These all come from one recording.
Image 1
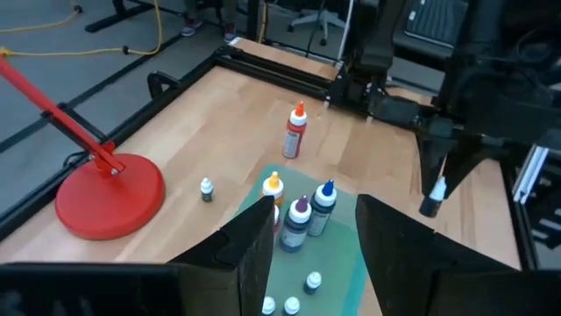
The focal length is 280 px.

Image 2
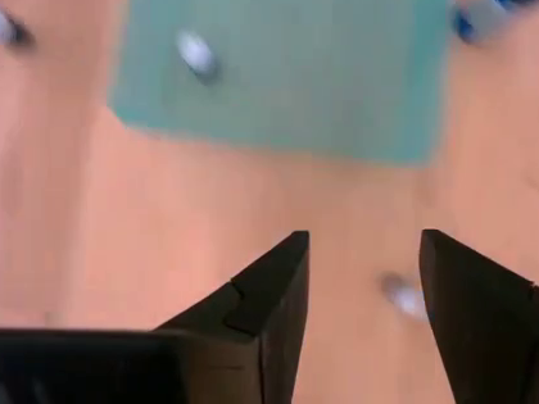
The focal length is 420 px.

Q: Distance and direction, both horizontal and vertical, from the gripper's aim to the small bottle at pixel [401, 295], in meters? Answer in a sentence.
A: The planar move that aligns the end effector with the small bottle at pixel [401, 295] is 0.052m to the right and 0.132m down.
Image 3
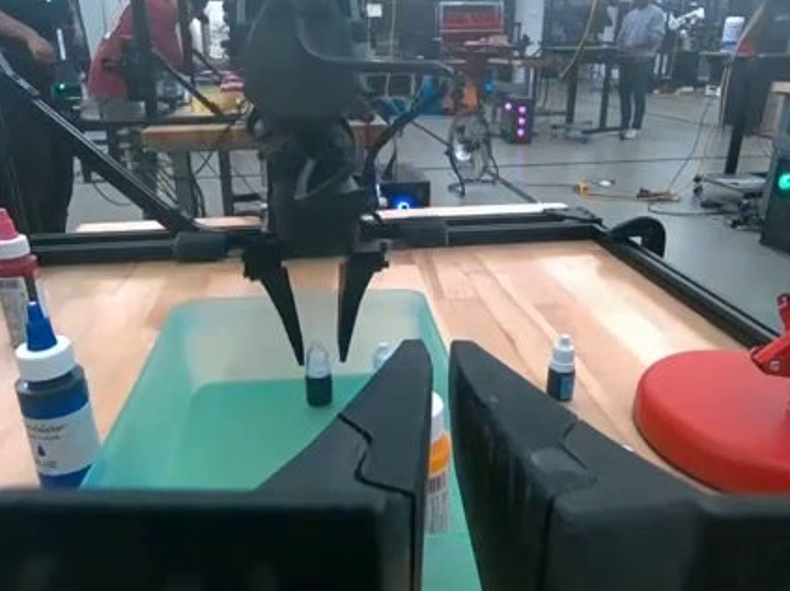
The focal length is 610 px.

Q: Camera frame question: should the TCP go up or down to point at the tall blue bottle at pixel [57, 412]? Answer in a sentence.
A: In the camera picture, the jaws need to travel toward the tall blue bottle at pixel [57, 412] by going down.
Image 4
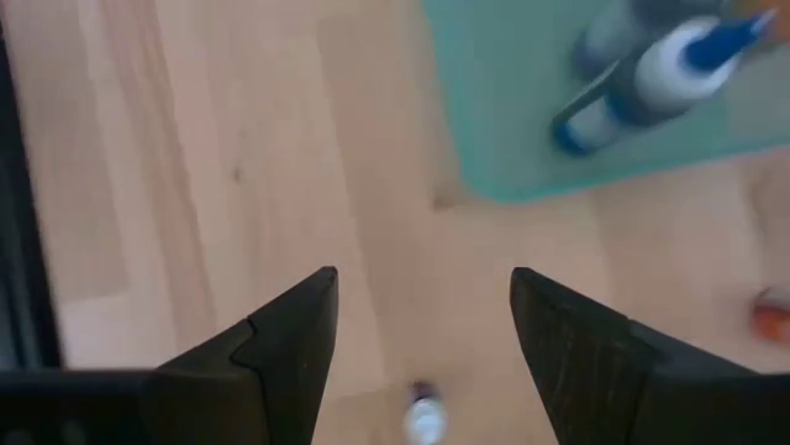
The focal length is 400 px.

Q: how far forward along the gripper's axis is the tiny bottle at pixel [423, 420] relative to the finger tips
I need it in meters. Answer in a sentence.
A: To be level with the tiny bottle at pixel [423, 420], the gripper must still advance 0.061m.
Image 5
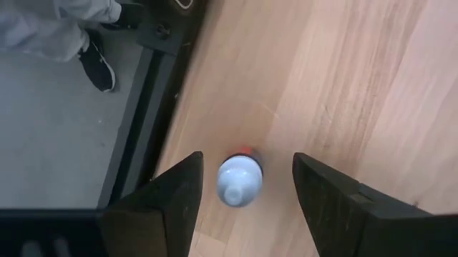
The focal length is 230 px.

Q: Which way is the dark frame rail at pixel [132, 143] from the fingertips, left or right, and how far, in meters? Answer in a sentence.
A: Laterally, the dark frame rail at pixel [132, 143] lies away from the gripper tips by 0.064m to the left.
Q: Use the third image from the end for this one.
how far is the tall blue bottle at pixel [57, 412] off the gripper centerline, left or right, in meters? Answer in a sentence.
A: The lateral offset of the tall blue bottle at pixel [57, 412] from the gripper fingertips is 0.162m to the left.
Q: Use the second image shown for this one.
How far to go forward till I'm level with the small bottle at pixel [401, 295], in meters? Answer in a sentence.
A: The fingertips would come level with the small bottle at pixel [401, 295] after a forward move of 0.162m.
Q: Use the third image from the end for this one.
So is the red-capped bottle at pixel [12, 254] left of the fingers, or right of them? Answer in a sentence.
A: For alignment with the red-capped bottle at pixel [12, 254], the direction of travel is left.
